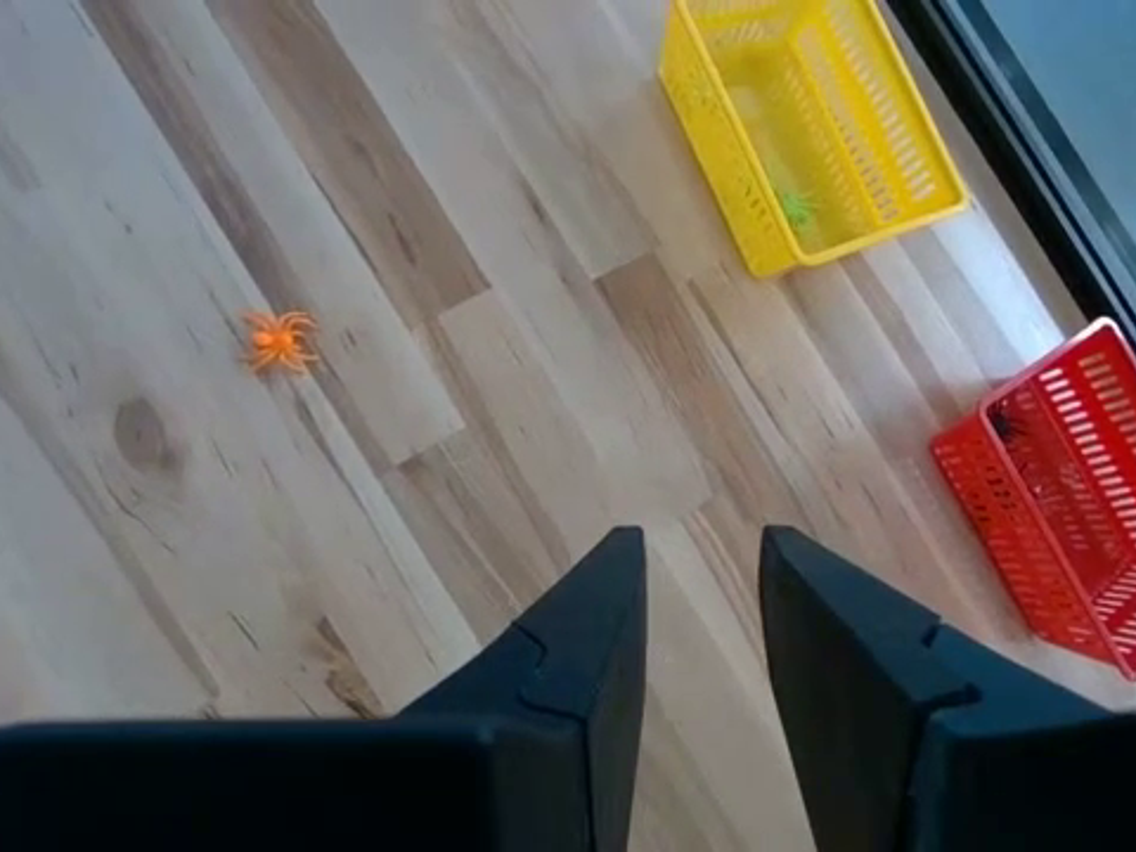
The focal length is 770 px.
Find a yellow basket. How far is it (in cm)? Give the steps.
Location: (815, 128)
Edges: (696, 161), (904, 65)
Span in pixels = √((904 − 696)² + (161 − 65)²) = 229 px
Real span ≈ 11.8 cm
Depth = focal length × real span ÷ span in pixels = 770 × 11.8 ÷ 229 = 39.7 cm
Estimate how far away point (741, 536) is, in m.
0.370
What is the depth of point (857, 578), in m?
0.087
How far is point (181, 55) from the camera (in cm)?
32.8
